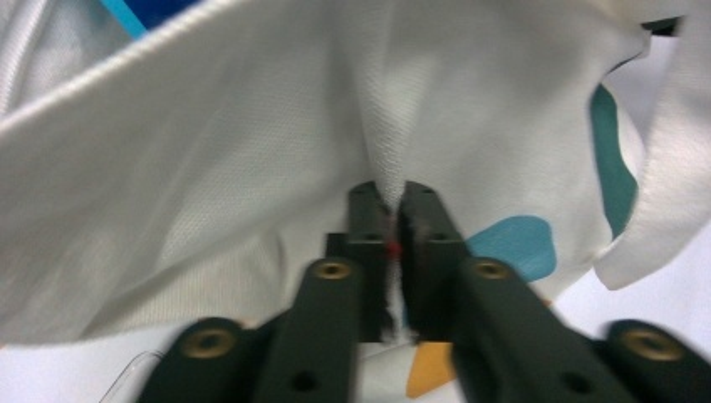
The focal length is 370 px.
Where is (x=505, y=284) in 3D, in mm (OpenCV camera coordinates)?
(29, 16, 71)

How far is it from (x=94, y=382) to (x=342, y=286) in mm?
282

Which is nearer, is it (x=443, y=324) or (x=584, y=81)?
(x=443, y=324)

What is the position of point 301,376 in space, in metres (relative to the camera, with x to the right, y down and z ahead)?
(-0.008, 0.025, 0.051)

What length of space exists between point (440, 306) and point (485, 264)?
0.014m

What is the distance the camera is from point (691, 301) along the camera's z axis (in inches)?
8.22

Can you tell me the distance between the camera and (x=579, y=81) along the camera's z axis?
0.617 ft

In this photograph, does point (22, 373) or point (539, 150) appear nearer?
point (539, 150)

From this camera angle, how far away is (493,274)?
0.076 meters

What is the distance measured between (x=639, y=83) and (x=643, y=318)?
0.202 m

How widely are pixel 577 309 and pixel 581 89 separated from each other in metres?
0.128

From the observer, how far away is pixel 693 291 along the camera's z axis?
8.33 inches

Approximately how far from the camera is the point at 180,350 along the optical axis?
2.25 inches

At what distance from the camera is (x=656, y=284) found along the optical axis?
0.713ft

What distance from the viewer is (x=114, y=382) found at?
0.251 m

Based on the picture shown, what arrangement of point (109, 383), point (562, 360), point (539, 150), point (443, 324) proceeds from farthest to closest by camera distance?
point (109, 383) > point (539, 150) > point (443, 324) > point (562, 360)

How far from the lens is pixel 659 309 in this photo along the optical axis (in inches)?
8.26
